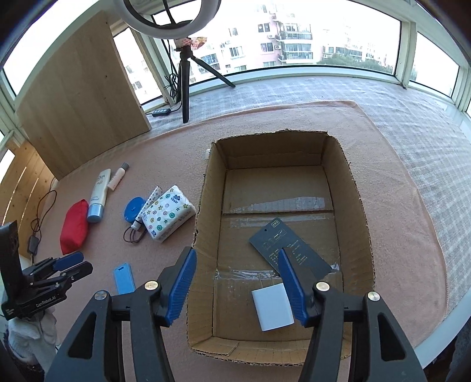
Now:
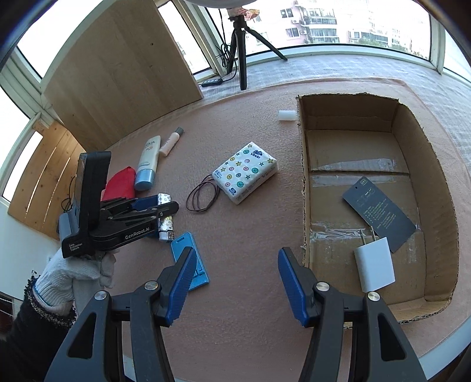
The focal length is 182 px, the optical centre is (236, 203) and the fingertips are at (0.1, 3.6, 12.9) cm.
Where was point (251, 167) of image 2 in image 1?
[169, 211]
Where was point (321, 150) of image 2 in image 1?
[237, 192]
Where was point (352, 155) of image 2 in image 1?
[269, 196]
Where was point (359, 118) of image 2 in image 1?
[282, 155]
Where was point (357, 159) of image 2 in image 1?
[273, 200]
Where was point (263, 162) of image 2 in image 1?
[179, 207]
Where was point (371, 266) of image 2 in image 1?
[264, 309]
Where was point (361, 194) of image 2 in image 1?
[270, 237]
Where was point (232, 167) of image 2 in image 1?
[155, 211]
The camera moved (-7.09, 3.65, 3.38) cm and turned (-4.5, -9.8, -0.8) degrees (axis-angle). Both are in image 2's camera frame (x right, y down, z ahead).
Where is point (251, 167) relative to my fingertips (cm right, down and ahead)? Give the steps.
Match in image 1: (169, 211)
Lens distortion: too large to triangulate
Depth by eye ≈ 22.5 cm
Right of the camera ≈ 1.9 cm
Down from the camera ≈ -4.7 cm
Offset = (right, down, depth) − fingertips = (1.9, -4.7, 22.5) − (0.1, 3.6, 12.9) = (1.8, -8.3, 9.6) cm
Between the fingers? no
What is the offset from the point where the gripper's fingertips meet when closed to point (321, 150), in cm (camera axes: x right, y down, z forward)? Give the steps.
Match in image 1: (237, 192)
Lens distortion: too large to triangulate
Depth by eye ≈ 22.4 cm
Right of the camera ≈ 11.7 cm
Down from the camera ≈ -7.3 cm
Offset = (right, down, depth) − fingertips = (11.7, -7.3, 22.4) − (0.1, 3.6, 12.9) = (11.6, -10.9, 9.5) cm
Between the fingers? no
